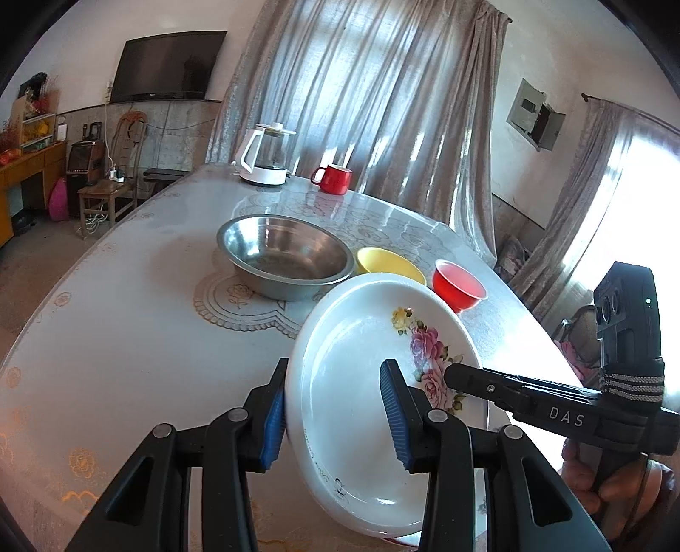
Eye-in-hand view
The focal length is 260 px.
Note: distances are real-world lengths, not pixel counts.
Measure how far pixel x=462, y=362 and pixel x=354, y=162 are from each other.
1899 millimetres
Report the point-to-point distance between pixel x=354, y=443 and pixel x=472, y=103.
2183 millimetres
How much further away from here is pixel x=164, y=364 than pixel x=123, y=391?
38 millimetres
